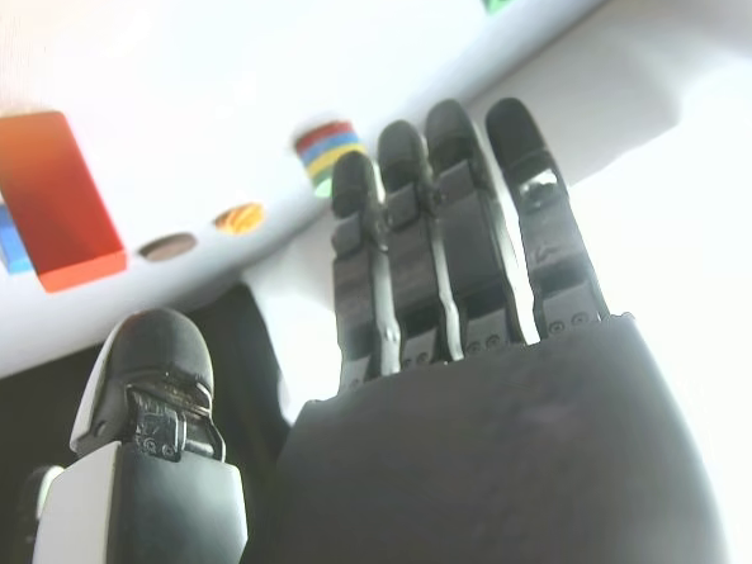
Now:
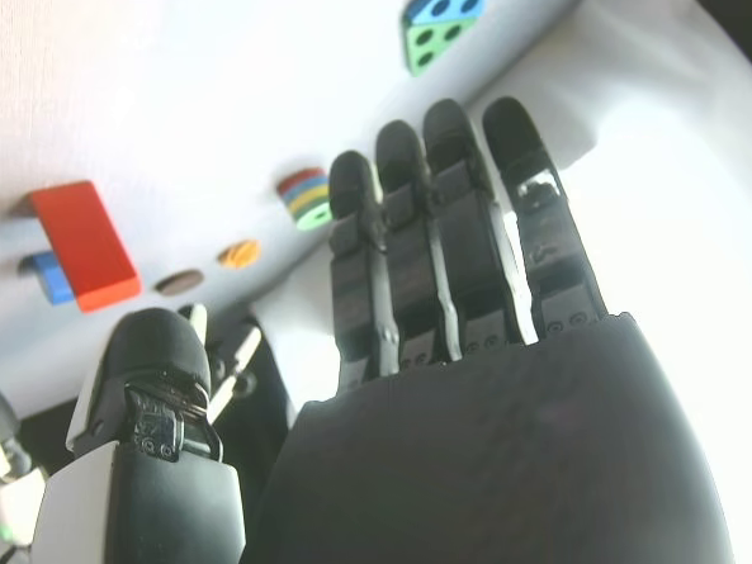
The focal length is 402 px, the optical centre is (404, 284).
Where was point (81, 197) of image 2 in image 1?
[50, 136]
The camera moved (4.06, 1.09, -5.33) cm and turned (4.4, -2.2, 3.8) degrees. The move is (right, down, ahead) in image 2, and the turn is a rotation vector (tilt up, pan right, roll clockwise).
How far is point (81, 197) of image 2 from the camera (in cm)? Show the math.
Match in image 1: (50, 136)
Lens distortion: too large to triangulate
Depth ≈ 21.5 cm
